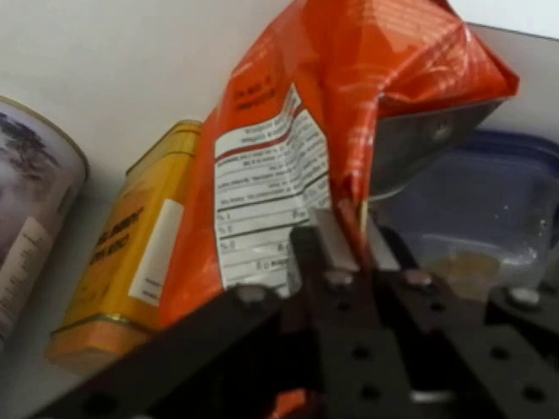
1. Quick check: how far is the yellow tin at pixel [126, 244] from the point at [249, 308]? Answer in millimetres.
As the crow flies, the yellow tin at pixel [126, 244] to the point at [249, 308] is 158mm.
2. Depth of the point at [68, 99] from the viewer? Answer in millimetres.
Looking through the camera, the point at [68, 99] is about 294mm away.
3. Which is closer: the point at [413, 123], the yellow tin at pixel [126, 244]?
Of the yellow tin at pixel [126, 244] and the point at [413, 123], the one nearer the lens is the point at [413, 123].
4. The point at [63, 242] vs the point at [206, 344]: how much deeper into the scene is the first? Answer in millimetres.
How much farther the point at [63, 242] is than the point at [206, 344] from the camera: 260mm.
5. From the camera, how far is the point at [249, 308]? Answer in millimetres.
From the lens, the point at [249, 308] is about 118mm away.
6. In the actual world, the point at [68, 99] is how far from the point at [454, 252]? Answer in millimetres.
The real-world distance between the point at [68, 99] and the point at [454, 252] is approximately 191mm.
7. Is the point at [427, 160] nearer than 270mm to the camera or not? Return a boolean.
True
